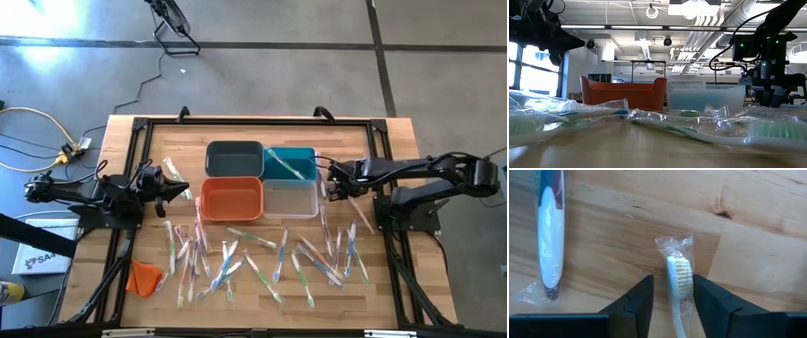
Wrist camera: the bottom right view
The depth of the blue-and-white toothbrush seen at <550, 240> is 0.092 meters.
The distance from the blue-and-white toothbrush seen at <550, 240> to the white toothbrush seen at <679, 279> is 0.085 meters.
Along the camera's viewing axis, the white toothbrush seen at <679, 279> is 0.102 meters out.
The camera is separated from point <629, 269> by 0.111 meters.
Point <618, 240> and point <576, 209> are 0.034 meters apart.
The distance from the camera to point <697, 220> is 0.106 meters.
